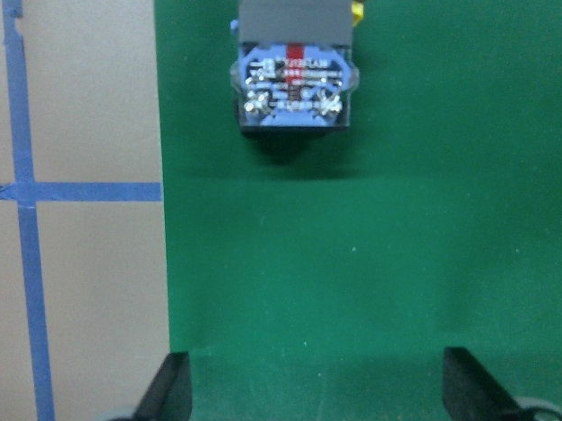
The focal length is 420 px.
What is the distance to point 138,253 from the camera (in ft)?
0.733

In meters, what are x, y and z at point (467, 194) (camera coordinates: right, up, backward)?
(0.067, 0.006, -0.148)

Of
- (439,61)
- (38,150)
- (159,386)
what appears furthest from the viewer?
(38,150)

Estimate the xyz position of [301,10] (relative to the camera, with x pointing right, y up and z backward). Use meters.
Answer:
(0.006, 0.061, -0.127)

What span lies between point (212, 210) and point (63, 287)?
128 mm

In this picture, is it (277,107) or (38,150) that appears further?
(38,150)

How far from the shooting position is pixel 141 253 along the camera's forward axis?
0.224 m

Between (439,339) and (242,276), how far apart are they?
75 millimetres

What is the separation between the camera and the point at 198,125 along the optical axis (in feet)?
0.480

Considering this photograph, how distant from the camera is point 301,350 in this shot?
15.6cm

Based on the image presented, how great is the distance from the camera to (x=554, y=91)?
14.3cm

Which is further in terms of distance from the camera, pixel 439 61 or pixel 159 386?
pixel 439 61

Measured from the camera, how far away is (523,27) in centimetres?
14.1

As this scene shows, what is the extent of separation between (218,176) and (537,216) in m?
0.115

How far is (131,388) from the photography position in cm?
23.3

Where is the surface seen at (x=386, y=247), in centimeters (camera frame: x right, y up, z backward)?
(3.8, -1.3, -15.1)

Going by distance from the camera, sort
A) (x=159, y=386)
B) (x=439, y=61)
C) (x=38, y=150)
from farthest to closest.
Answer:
(x=38, y=150)
(x=439, y=61)
(x=159, y=386)

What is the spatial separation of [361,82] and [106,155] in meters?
0.140

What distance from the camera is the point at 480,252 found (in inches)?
5.93

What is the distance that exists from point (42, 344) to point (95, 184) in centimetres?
9.5

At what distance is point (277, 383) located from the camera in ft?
0.518

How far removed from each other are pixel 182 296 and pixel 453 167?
0.108 m

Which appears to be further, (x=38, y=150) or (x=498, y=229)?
(x=38, y=150)
